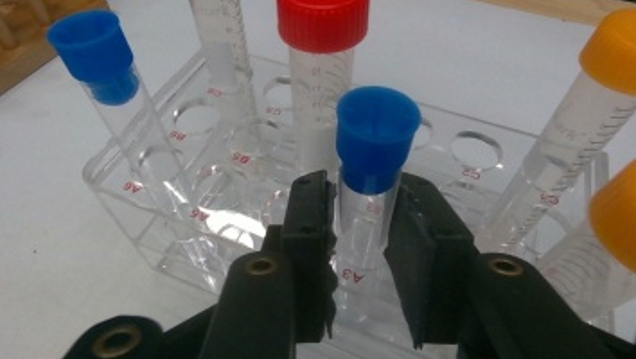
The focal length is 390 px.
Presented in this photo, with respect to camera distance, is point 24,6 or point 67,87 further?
point 24,6

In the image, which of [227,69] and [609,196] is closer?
[609,196]

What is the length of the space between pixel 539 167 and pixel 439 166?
0.03 m

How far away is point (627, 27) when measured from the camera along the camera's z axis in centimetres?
8.9

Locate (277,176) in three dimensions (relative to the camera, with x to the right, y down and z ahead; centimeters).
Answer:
(-1.3, -0.1, 12.7)

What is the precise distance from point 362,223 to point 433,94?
195 mm

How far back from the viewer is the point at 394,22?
30.4 cm

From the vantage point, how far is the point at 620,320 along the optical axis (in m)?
0.17

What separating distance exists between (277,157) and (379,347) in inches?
3.58

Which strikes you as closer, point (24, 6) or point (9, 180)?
point (9, 180)

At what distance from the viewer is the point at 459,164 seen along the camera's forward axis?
0.13 meters

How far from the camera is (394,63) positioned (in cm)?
27.3

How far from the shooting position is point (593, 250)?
7.2 cm

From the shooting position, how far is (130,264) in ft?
0.59

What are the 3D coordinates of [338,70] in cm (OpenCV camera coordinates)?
(0.5, -2.6, 9.5)

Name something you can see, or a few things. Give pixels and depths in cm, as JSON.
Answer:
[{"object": "red-capped tube", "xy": [324, 24], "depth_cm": 8.2}, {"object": "blue-capped tube", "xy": [376, 140], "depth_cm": 6.2}]

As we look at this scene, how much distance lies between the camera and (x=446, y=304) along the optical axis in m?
0.07

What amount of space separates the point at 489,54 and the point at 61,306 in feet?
0.98
